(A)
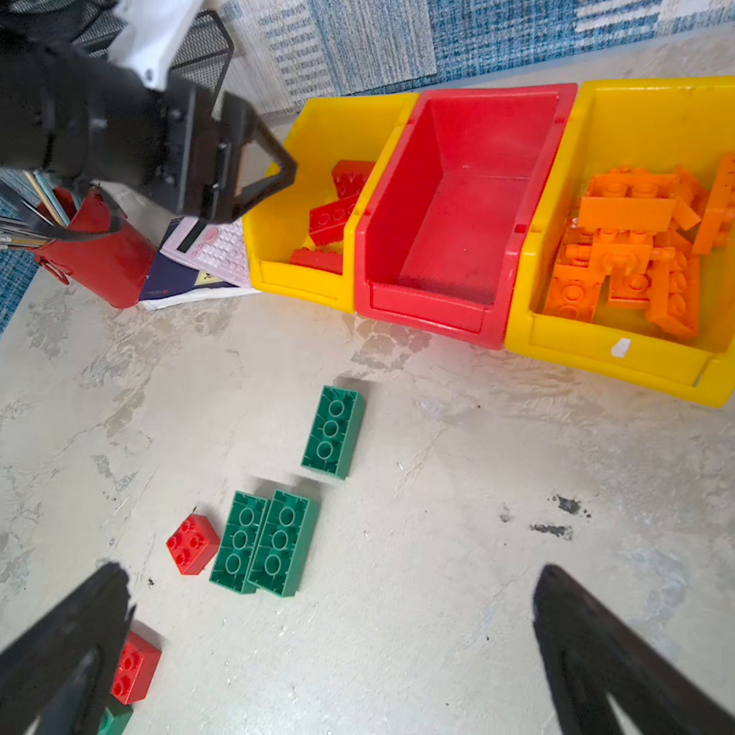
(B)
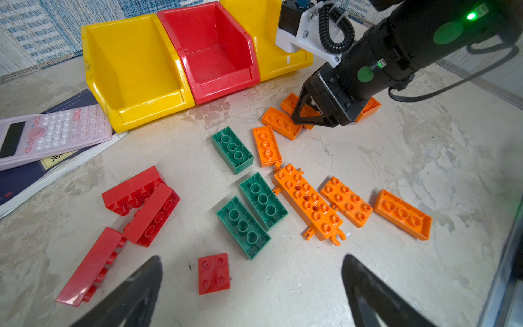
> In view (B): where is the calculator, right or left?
left
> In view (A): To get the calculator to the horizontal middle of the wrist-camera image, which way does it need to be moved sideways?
right
